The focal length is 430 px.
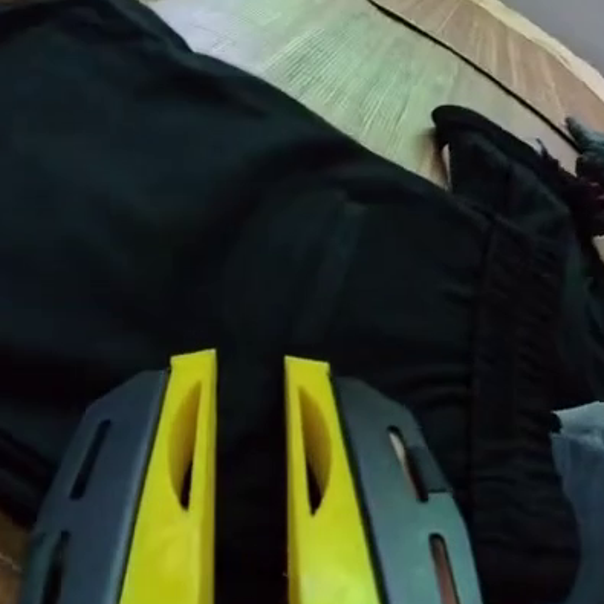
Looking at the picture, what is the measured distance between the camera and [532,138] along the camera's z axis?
0.53 meters

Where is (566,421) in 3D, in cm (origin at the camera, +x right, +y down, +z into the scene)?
(17.3, 6.8, 24.3)

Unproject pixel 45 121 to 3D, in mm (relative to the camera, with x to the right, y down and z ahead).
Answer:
(-144, -112, 215)

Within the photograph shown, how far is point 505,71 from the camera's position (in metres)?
0.66

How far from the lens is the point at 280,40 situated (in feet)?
1.34

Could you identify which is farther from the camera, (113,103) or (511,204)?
(511,204)

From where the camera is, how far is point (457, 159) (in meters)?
0.36

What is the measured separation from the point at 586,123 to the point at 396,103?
0.59 m

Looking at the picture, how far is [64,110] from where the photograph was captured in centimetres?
22.5

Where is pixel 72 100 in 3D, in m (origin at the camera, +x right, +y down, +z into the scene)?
(-0.136, -0.131, 0.232)

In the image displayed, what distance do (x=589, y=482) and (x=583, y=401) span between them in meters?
0.07

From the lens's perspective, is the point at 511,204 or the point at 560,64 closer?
the point at 511,204

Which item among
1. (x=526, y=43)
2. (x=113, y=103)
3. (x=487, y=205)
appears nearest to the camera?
(x=113, y=103)

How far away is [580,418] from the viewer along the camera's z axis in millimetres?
246

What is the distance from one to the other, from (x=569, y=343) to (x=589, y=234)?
174 mm

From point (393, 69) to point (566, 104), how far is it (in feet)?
1.70

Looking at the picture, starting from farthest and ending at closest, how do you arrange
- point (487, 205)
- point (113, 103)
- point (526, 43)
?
point (526, 43) → point (487, 205) → point (113, 103)

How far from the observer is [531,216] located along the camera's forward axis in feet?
1.13

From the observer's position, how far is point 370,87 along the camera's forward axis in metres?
0.41

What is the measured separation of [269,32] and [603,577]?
1.726 feet

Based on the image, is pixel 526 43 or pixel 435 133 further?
pixel 526 43

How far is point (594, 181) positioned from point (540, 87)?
0.40m

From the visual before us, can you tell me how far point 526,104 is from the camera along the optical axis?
1.979 ft
